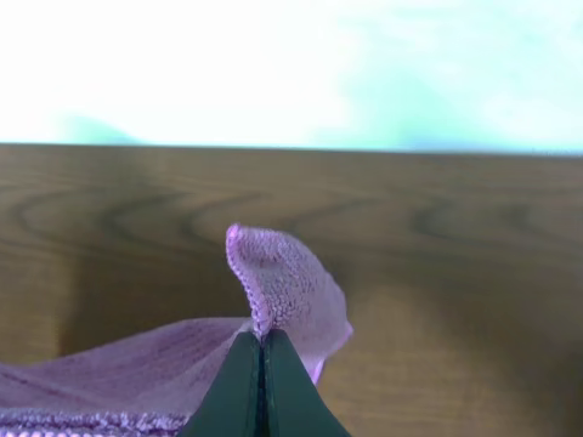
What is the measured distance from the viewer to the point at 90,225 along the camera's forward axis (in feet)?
1.357

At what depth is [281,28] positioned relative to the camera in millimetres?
391

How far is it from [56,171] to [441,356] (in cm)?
45.7

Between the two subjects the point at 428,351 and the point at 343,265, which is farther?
the point at 343,265

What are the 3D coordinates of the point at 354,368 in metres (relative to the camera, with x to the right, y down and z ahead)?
(0.052, 0.127, 0.341)

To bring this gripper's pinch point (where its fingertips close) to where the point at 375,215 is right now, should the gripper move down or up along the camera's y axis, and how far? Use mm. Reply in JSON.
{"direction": "up", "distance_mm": 38}

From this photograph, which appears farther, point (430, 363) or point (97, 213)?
point (97, 213)

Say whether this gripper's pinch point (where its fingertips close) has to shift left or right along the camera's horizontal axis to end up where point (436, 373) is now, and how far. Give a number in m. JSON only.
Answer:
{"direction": "right", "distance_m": 0.128}

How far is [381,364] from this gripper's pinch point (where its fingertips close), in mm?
276

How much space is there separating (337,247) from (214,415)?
341mm

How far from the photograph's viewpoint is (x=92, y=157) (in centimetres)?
46.0

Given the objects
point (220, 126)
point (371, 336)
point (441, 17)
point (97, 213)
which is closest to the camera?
point (371, 336)

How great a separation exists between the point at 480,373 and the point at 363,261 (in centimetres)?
13.2

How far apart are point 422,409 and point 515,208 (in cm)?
22.2

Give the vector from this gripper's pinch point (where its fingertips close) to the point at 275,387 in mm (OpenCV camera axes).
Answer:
(6, -6, -28)

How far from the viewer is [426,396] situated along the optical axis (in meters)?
0.330

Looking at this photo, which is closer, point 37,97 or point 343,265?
point 343,265

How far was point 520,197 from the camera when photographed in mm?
420

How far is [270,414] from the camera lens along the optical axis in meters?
0.061

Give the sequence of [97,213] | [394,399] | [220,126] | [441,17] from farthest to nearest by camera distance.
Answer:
[220,126] > [97,213] > [441,17] > [394,399]

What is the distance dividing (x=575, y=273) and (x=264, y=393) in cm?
40.6

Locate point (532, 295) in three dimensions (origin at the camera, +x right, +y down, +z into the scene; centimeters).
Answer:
(21.4, 6.9, 36.9)

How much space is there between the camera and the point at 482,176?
434 mm

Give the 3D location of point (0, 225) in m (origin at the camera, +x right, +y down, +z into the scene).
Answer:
(-0.328, 0.008, 0.414)

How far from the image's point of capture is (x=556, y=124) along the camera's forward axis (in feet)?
1.476

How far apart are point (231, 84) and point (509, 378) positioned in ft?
1.257

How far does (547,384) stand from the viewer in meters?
0.333
